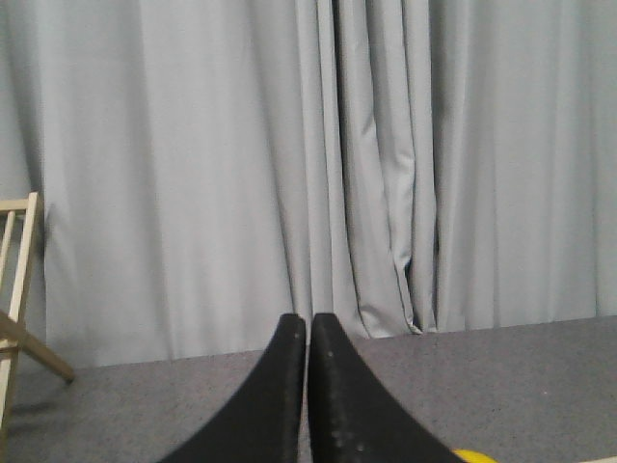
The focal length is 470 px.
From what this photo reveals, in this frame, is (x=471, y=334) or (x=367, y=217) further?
(x=471, y=334)

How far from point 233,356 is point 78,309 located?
0.241 metres

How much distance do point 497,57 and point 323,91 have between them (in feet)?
0.938

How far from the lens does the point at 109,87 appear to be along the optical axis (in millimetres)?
653

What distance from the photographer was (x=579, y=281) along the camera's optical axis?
0.826 meters

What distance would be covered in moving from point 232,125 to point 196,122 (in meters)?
0.057

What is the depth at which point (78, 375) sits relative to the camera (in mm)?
709

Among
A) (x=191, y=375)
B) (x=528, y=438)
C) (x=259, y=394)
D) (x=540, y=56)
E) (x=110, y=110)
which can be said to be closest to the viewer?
(x=259, y=394)

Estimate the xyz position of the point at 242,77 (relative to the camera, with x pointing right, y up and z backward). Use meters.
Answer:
(-0.093, 0.188, -0.667)

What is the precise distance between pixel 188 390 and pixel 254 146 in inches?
14.03

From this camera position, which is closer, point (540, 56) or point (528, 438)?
point (528, 438)

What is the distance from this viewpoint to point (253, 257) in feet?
2.395

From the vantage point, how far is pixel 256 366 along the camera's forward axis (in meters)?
0.087

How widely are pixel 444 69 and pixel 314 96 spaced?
8.35 inches

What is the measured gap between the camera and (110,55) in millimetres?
648

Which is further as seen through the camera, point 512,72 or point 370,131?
point 512,72

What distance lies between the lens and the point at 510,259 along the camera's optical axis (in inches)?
32.57

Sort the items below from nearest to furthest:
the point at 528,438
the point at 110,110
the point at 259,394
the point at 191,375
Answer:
1. the point at 259,394
2. the point at 528,438
3. the point at 110,110
4. the point at 191,375

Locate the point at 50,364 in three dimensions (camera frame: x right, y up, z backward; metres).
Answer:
(-0.332, -0.195, -0.618)

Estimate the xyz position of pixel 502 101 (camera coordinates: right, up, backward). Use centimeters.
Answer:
(30.8, 17.6, -76.3)

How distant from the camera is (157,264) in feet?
2.399

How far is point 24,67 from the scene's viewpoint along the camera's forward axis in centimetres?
64.1

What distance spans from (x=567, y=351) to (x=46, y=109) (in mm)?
825
